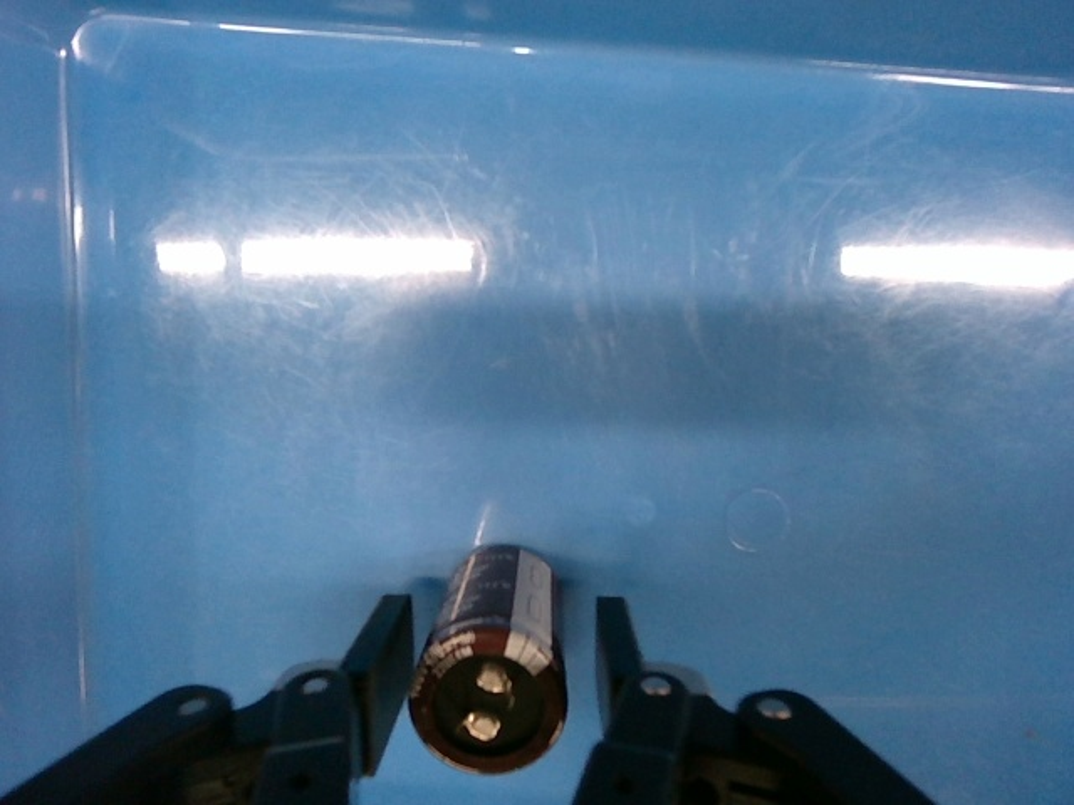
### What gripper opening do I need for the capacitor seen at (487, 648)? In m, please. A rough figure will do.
About 0.03 metres across.

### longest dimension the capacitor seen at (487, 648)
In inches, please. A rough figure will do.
Somewhere around 2 inches.

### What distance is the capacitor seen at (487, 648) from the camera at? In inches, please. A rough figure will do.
5 inches, roughly.

